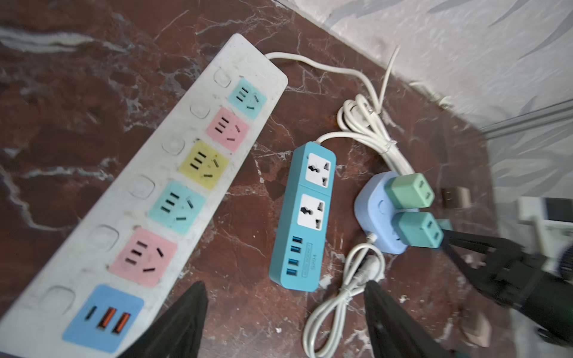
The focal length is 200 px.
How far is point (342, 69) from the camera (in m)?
0.338
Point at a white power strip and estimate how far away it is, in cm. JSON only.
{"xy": [86, 245], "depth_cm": 14.5}
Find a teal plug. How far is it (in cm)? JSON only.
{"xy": [418, 230], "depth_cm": 26.1}
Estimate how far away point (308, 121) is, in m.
0.295
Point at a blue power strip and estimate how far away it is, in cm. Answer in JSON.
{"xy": [303, 221], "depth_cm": 22.9}
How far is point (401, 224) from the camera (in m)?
0.282
